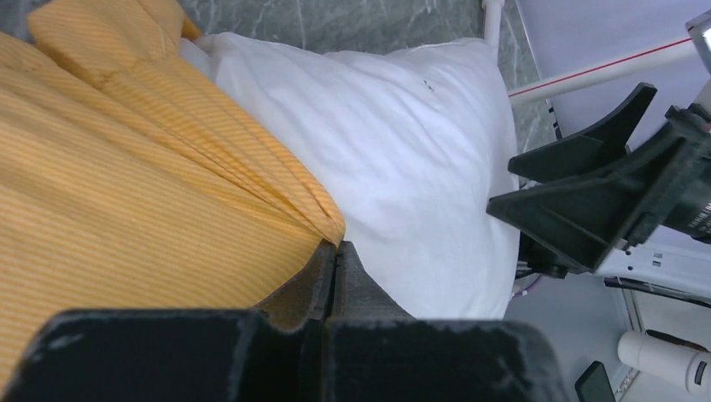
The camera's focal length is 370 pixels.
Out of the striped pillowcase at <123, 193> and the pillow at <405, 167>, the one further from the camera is the pillow.
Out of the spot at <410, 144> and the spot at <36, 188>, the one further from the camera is the spot at <410, 144>.
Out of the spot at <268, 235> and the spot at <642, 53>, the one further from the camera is the spot at <642, 53>.
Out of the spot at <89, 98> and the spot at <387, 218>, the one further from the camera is the spot at <387, 218>.
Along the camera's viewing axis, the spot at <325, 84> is 22.2 centimetres out.
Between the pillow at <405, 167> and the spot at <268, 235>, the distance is 10.2 centimetres.
